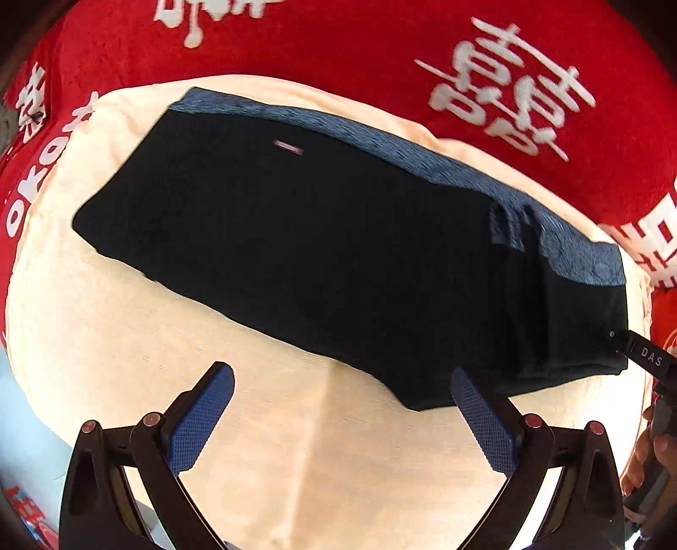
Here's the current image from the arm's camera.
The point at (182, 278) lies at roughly 7 inches from the camera.
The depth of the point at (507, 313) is 8 inches.
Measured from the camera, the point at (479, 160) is 10 inches away.
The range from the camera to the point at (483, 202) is 8 inches.
